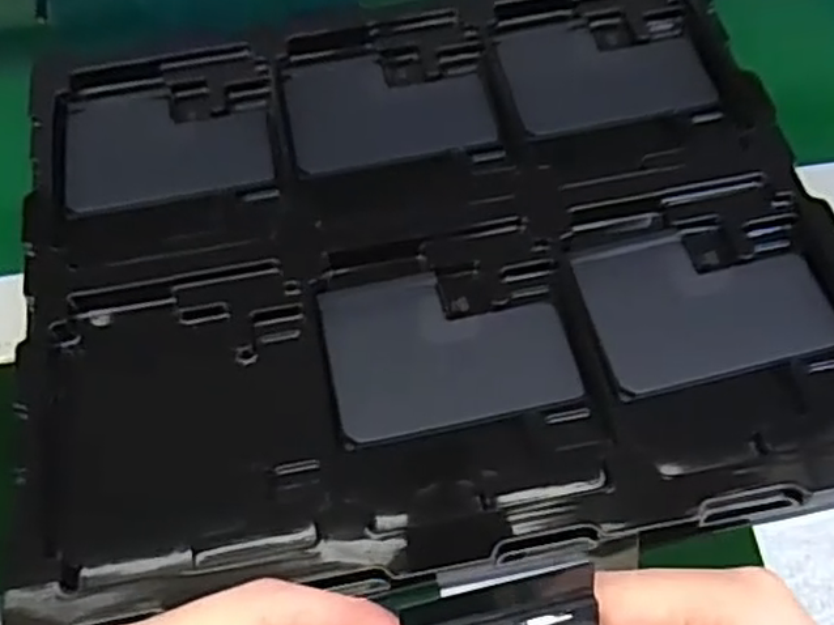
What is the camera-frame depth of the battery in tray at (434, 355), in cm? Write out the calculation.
Edge pixels: (331, 377), (565, 331)
Actual size parallel to the image plane ≈ 9.2 cm
Size in pixels = √((565 − 331)² + (377 − 331)²) = 238 px
Focal length ≈ 870 px
Distance from the camera = focal length × actual size / size in pixels = 870 × 9.2 / 238 = 33.6 cm
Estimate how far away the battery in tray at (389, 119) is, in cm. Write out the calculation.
Edge pixels: (289, 124), (485, 91)
Actual size parallel to the image plane ≈ 9.0 cm
Size in pixels = √((485 − 289)² + (124 − 91)²) = 199 px
Distance from the camera = focal length × actual size / size in pixels = 870 × 9.0 / 199 = 39.3 cm
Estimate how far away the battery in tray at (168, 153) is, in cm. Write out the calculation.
Edge pixels: (63, 161), (269, 134)
Actual size parallel to the image plane ≈ 9.3 cm
Size in pixels = √((269 − 63)² + (161 − 134)²) = 208 px
Distance from the camera = focal length × actual size / size in pixels = 870 × 9.3 / 208 = 38.9 cm
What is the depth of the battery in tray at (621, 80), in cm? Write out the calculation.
Edge pixels: (509, 87), (697, 54)
Actual size parallel to the image plane ≈ 8.8 cm
Size in pixels = √((697 − 509)² + (87 − 54)²) = 191 px
Distance from the camera = focal length × actual size / size in pixels = 870 × 8.8 / 191 = 40.1 cm
